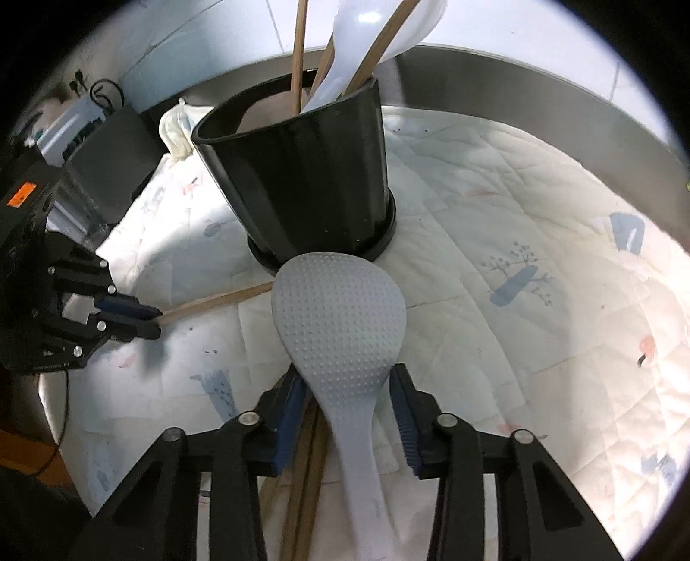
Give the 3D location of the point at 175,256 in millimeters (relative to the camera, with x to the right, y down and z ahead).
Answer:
(-165, -41, 216)

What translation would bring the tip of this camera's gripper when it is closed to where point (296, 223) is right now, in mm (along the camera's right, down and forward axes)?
(-27, -75, 2)

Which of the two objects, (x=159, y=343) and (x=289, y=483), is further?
(x=159, y=343)

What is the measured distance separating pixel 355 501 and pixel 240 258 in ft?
0.602

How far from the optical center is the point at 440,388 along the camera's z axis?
13.0 cm

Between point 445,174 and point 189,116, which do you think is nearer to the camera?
point 445,174

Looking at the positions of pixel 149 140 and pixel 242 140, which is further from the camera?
pixel 149 140

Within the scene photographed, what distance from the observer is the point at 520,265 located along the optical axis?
0.153 meters

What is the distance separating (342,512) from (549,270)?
20.1 centimetres

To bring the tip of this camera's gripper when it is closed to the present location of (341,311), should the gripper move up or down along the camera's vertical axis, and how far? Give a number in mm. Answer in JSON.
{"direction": "up", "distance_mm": 31}

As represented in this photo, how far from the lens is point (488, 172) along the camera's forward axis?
7.15 inches

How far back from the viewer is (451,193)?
192 mm

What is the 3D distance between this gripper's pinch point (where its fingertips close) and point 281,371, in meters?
0.045

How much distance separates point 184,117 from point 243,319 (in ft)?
1.137

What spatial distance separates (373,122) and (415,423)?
0.126 metres

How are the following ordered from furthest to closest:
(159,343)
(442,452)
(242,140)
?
(159,343) → (242,140) → (442,452)

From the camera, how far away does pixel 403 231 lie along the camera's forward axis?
7.17 inches

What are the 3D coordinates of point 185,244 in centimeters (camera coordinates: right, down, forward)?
(-15.7, -5.2, 22.1)

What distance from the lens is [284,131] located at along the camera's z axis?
3.32 inches

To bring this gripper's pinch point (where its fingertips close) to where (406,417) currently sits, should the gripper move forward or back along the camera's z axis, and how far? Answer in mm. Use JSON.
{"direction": "back", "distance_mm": 45}

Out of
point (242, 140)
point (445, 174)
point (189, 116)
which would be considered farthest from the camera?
point (189, 116)

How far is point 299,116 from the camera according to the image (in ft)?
0.267

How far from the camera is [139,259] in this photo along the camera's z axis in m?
0.230

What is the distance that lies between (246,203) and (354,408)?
0.110 meters

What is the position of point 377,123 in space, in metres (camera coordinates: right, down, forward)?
(0.016, -0.086, 0.109)

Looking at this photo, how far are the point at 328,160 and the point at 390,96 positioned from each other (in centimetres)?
15.5

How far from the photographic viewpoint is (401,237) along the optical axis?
180 millimetres
